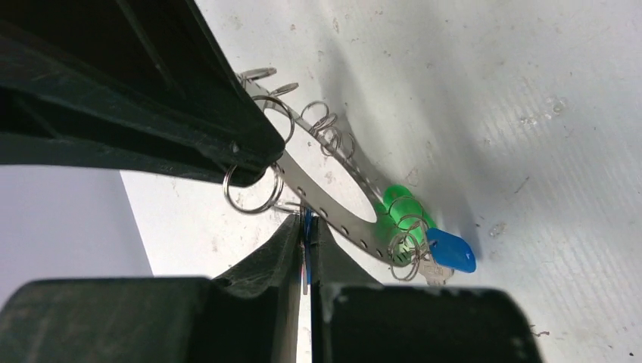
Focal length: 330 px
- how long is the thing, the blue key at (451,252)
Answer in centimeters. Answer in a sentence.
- I make the blue key at (451,252) about 3.0 cm.
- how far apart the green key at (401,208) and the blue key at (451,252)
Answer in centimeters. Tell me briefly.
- About 4.0 cm apart.
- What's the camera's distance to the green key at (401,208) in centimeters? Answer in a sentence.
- That's 21.2 cm.
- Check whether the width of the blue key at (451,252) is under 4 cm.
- yes
